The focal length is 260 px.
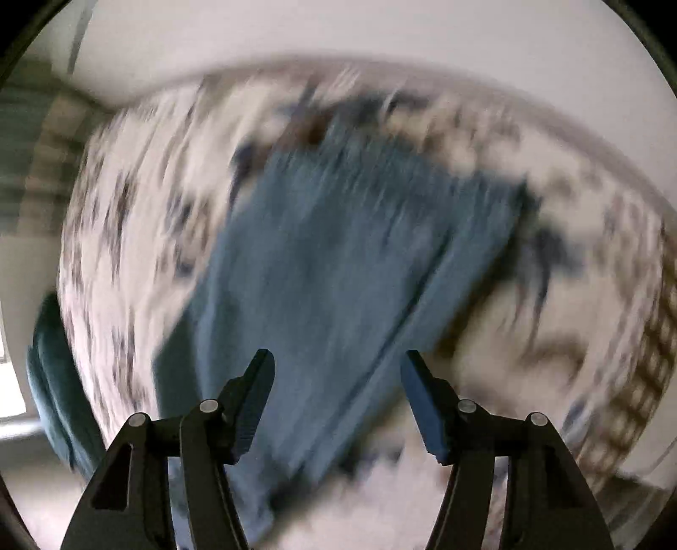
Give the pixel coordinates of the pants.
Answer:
(338, 262)

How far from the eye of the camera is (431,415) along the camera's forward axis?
0.075 meters

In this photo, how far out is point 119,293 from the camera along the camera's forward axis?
345mm

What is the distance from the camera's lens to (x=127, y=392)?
1.116 ft

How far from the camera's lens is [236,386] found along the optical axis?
8.4cm

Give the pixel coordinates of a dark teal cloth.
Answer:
(50, 380)

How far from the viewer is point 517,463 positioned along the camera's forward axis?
51mm

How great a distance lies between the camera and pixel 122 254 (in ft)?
1.123

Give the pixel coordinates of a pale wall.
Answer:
[338,33]

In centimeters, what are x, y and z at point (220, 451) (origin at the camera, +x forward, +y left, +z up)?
(5.8, 3.3, -4.6)

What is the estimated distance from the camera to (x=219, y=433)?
0.209 feet

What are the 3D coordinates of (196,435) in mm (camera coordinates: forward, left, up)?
(57, 40, -41)

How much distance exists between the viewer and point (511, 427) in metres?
0.063
